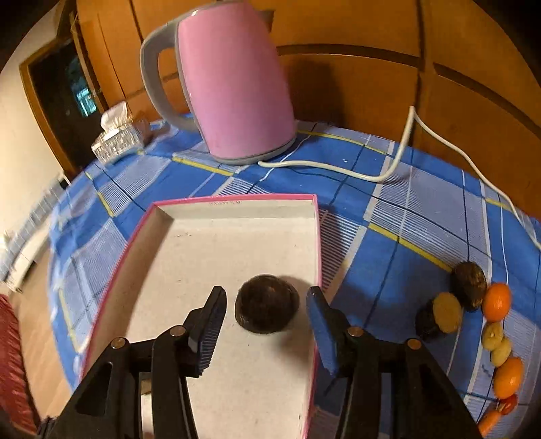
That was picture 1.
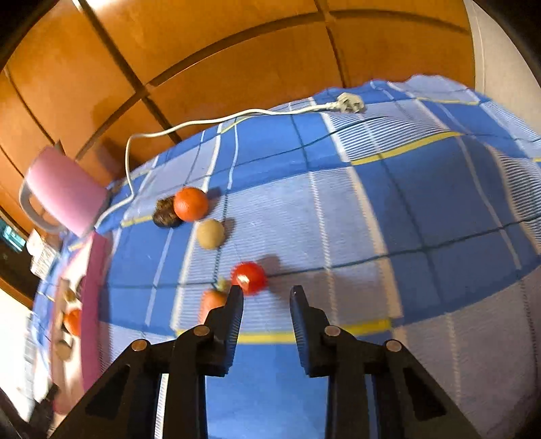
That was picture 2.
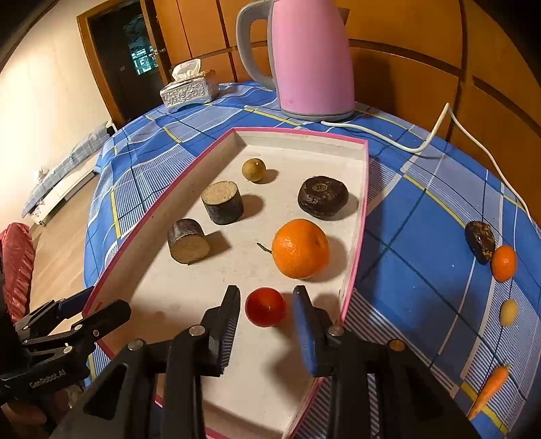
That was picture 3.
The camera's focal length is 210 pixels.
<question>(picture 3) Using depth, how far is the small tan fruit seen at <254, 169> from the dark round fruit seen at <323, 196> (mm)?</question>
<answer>approx. 83 millimeters</answer>
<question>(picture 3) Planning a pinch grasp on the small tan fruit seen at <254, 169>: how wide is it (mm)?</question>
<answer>approx. 26 millimeters</answer>
